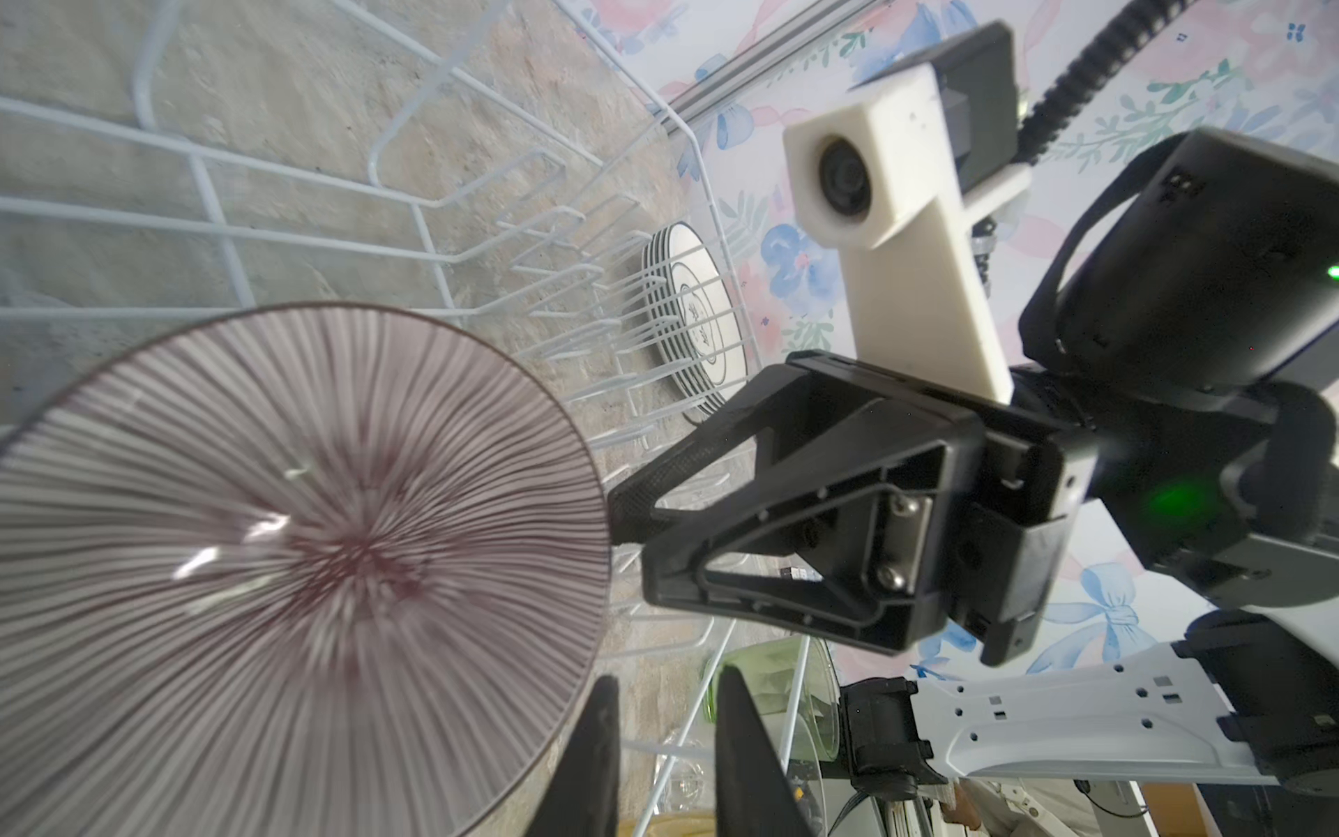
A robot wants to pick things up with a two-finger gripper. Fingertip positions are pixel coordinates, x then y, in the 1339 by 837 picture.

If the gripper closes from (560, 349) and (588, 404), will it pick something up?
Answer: No

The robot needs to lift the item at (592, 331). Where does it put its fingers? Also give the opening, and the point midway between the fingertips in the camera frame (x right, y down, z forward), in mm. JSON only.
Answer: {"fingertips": [[571, 315], [588, 356]], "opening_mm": 30, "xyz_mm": [-60, -65, 353]}

